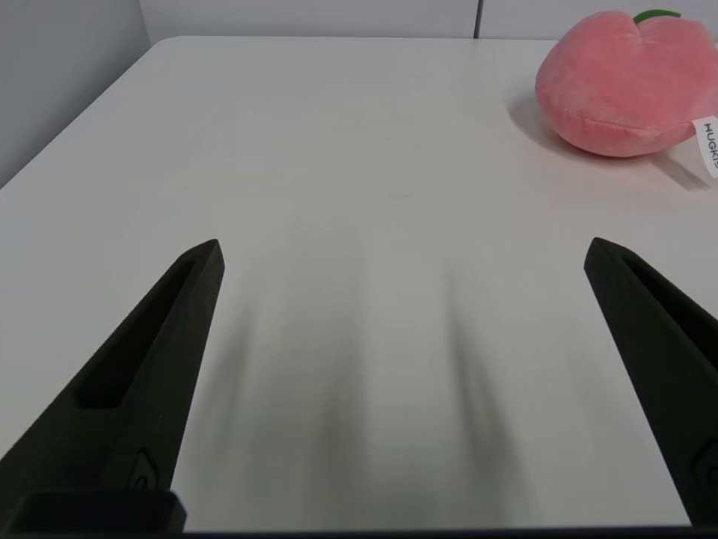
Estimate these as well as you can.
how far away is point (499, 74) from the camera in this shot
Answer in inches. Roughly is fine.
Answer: 19 in
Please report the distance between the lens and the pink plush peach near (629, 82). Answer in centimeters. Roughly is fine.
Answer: 31 cm
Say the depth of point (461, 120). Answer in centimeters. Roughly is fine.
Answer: 41 cm
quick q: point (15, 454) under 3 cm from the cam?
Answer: nope
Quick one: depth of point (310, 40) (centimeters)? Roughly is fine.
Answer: 57 cm
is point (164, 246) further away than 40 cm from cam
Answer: nope
